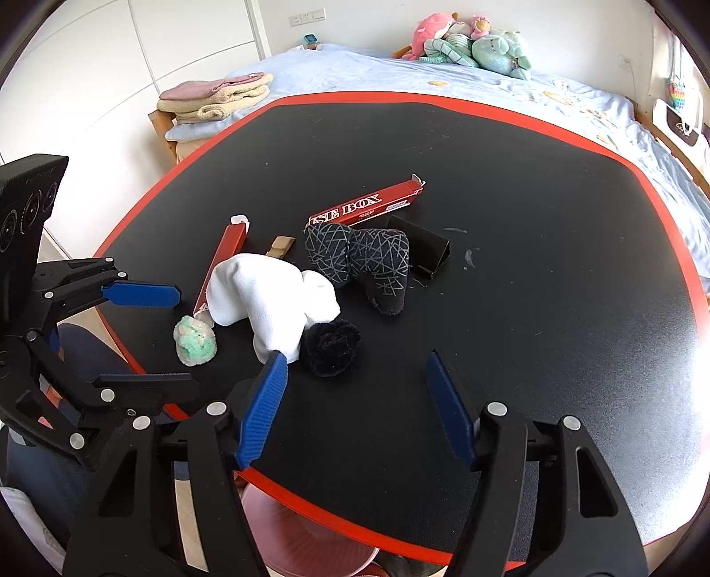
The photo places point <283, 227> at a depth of 0.200 m.
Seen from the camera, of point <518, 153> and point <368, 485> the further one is point <518, 153>.
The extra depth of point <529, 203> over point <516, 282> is 0.040 m.
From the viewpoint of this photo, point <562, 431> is 0.056 m away.
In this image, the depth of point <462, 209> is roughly 0.187 m.
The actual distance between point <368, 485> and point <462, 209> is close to 0.186 m.
